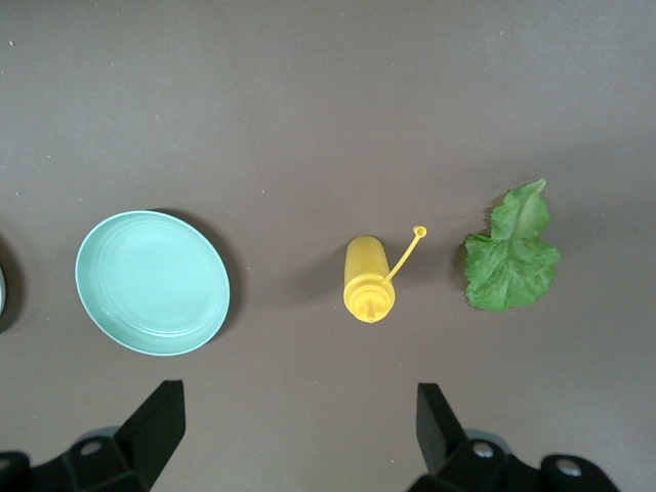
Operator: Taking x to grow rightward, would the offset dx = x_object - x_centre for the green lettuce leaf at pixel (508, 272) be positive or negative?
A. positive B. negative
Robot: A.
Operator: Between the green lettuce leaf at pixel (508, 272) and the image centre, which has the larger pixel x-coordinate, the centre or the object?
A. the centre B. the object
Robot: B.
